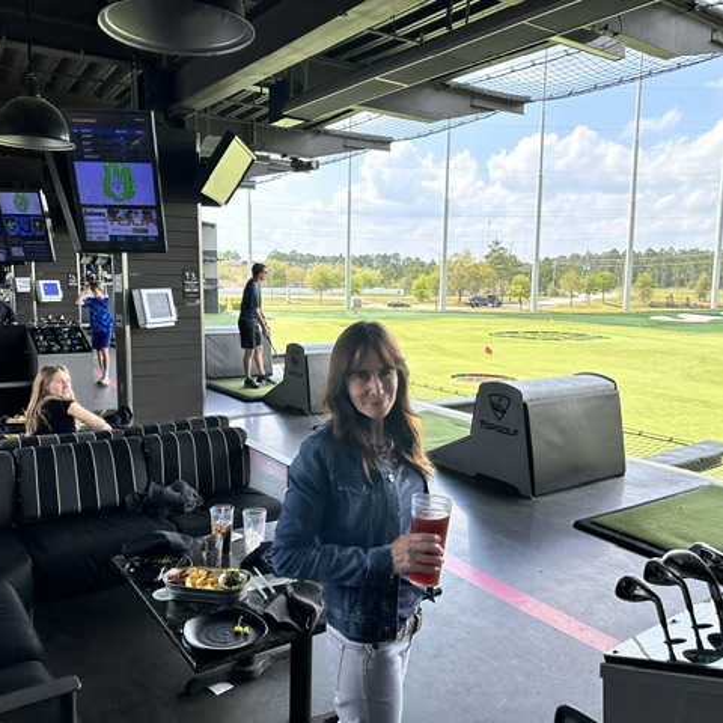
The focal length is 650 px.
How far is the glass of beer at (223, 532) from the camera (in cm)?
265.6
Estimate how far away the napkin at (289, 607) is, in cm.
219.5
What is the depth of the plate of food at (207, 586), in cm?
237.7
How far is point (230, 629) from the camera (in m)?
2.141
